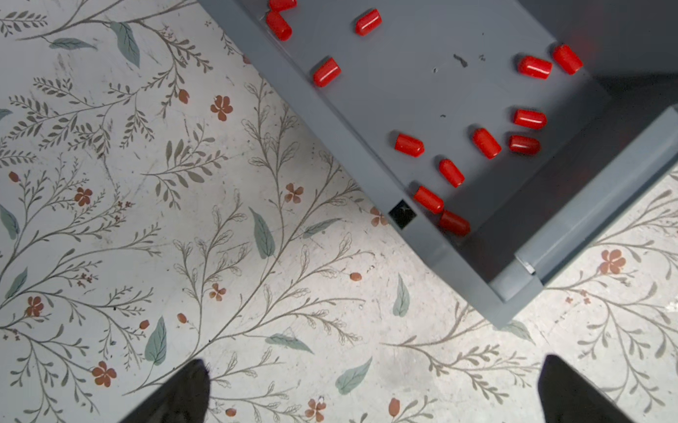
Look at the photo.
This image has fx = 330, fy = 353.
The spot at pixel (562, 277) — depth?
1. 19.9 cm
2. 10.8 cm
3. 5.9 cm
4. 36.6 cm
1. 19.9 cm
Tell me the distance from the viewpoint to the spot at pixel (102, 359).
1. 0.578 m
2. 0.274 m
2. 0.274 m
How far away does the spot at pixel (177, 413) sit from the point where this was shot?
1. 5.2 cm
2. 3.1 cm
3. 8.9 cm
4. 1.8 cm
3. 8.9 cm
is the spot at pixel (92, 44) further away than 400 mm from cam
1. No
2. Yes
1. No
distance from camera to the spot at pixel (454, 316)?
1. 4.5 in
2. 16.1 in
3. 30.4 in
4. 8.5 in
4. 8.5 in
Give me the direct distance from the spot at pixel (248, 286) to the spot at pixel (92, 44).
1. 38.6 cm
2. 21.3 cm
2. 21.3 cm
